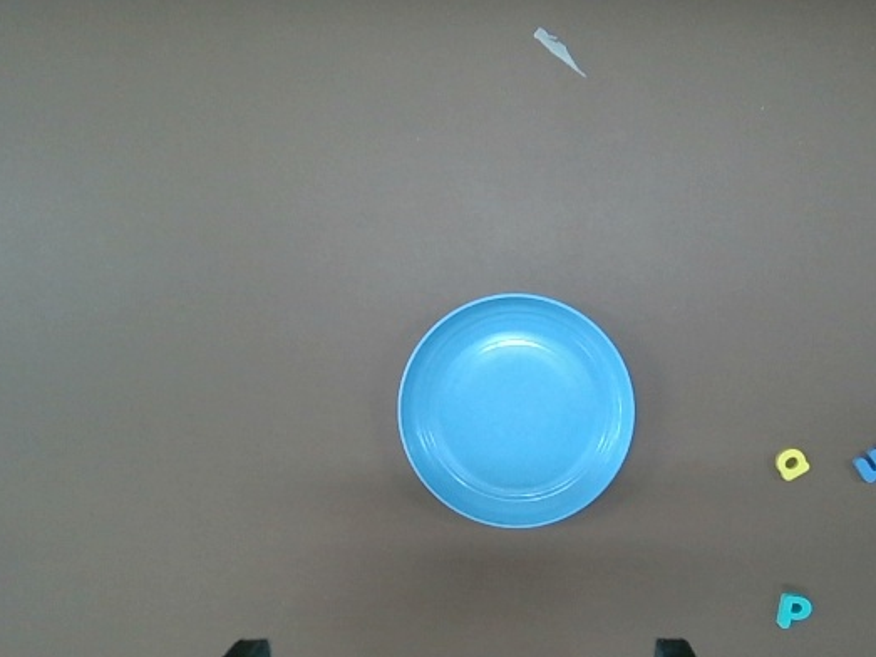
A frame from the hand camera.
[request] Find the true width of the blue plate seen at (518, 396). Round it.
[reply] About 20 cm
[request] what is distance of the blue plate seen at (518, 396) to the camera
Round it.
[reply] About 56 cm
